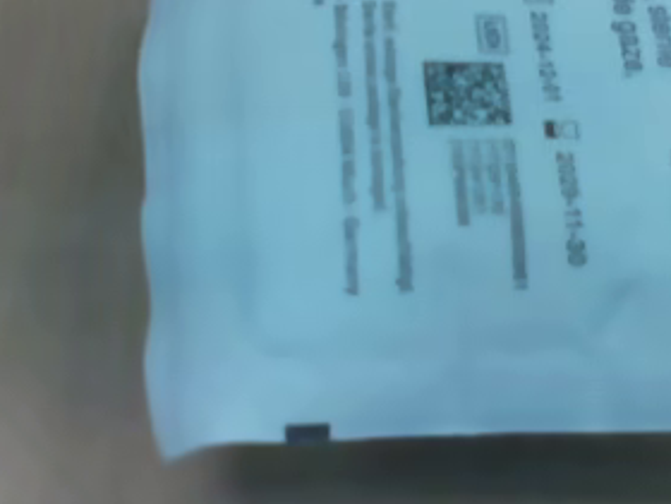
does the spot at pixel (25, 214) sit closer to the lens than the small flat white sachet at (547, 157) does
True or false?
false
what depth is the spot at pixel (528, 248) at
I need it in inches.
5.4 inches
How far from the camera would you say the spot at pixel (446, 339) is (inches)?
5.3 inches
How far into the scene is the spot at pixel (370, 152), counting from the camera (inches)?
5.5 inches
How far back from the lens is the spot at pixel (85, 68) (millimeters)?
176 millimeters
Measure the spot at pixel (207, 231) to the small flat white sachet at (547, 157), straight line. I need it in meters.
0.033 meters
